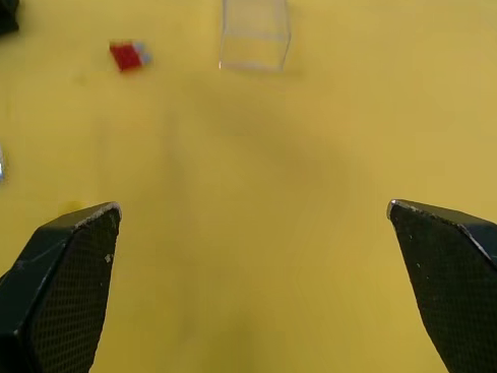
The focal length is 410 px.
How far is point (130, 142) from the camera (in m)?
0.192
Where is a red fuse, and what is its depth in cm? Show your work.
Pixel: (131, 55)
Endpoints: (115, 58), (144, 51)
Apparent span = √((144 − 115)² + (58 − 51)²) = 30 px
True span ≈ 1.7 cm
Depth = focal length × true span ÷ apparent span = 410 × 1.7 ÷ 30 = 23.2 cm
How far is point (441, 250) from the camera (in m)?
0.081
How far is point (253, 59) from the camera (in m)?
0.230
